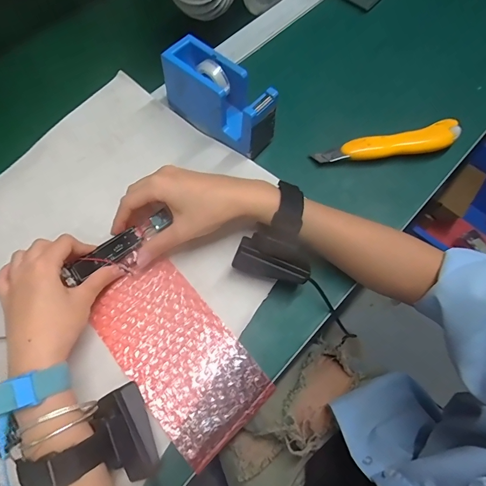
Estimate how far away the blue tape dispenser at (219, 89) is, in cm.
39.9
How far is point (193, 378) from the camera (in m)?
0.324
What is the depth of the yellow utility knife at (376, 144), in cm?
41.7
